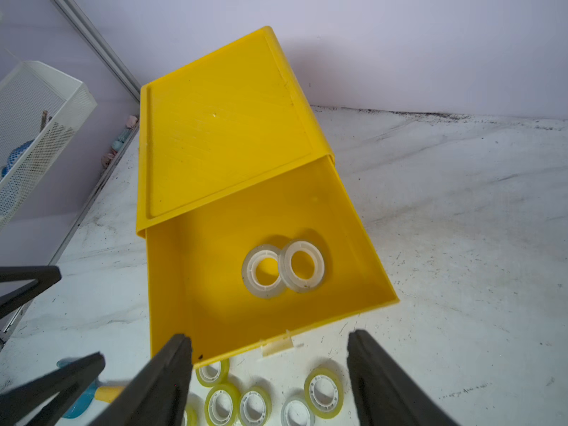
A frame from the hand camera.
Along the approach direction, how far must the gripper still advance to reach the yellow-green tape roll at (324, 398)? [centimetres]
It's 11.4 centimetres.
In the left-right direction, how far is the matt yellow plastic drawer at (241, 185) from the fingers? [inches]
Best guess: 0.9 inches to the left.
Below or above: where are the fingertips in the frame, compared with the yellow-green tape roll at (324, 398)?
The fingertips appear above the yellow-green tape roll at (324, 398) in the frame.
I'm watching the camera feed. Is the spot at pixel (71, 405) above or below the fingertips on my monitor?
In the picture, the spot at pixel (71, 405) is below the fingertips.
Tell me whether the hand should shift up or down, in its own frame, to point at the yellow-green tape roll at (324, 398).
Move the gripper down.
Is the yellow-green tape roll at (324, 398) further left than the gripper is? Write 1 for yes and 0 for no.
0
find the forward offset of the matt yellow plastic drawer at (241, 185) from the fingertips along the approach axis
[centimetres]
Around 12.9 centimetres to go.
